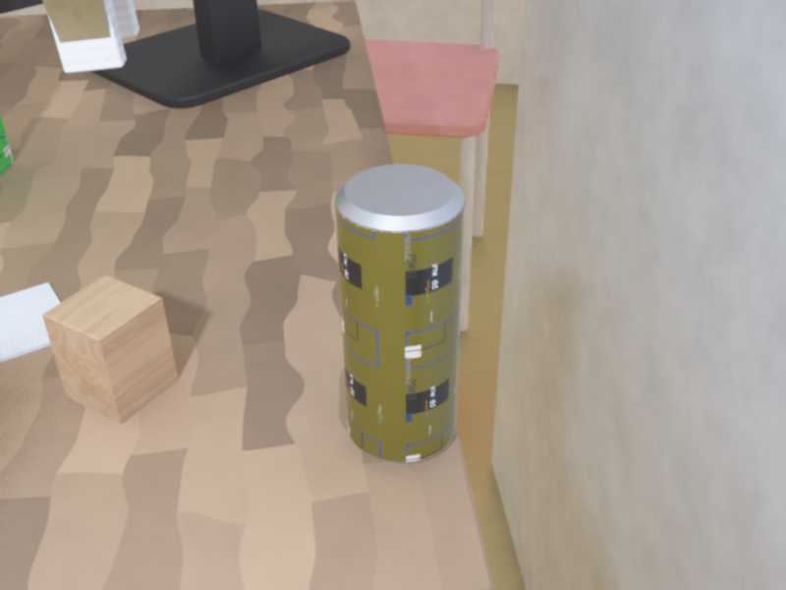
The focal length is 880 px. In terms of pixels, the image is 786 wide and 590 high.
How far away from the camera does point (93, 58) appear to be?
8.75 inches

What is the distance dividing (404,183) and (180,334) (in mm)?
200

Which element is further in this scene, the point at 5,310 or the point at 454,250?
the point at 5,310

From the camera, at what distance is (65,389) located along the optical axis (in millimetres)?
454

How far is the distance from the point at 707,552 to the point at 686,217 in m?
0.244

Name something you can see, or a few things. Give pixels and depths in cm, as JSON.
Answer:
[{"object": "can", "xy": [400, 308], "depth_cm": 35.9}, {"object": "monitor", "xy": [218, 52], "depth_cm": 82.9}]

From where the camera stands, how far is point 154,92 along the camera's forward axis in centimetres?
77.4

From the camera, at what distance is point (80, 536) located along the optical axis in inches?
15.06

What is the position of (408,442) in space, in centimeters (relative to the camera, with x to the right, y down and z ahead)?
(0.7, 6.7, 40.2)

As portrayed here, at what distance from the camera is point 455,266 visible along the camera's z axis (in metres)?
0.363

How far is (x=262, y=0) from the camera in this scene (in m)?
2.890

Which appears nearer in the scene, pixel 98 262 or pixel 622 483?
pixel 98 262

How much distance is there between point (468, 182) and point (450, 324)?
1.258 metres

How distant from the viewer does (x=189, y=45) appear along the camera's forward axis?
0.873 m

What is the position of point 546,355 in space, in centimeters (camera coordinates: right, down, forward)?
(18.8, 7.4, 107.2)

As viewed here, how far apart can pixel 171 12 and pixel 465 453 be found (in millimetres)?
877

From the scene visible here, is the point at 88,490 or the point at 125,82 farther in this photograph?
the point at 125,82

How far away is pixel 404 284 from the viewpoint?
353mm
